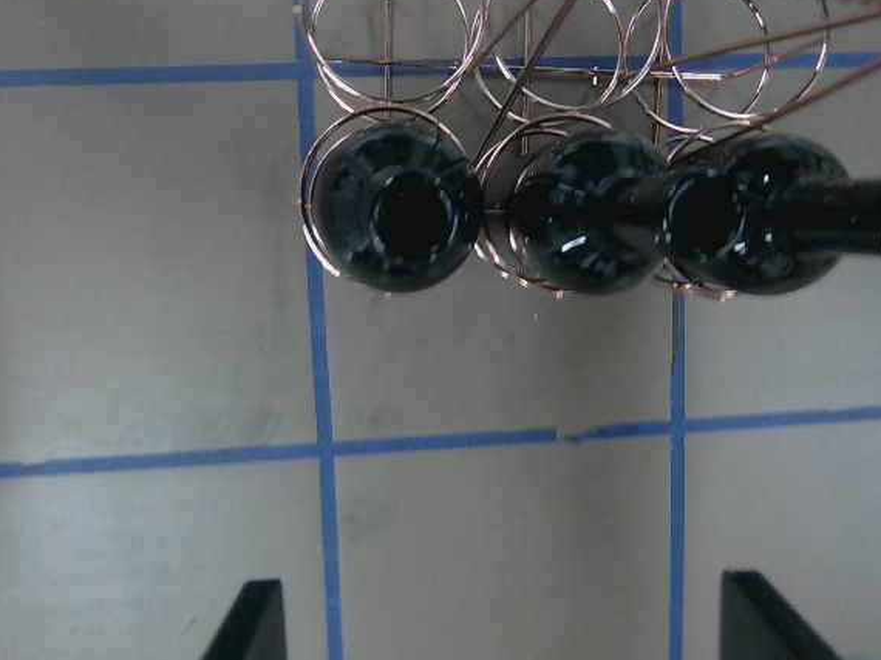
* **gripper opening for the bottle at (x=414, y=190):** 7.2 cm
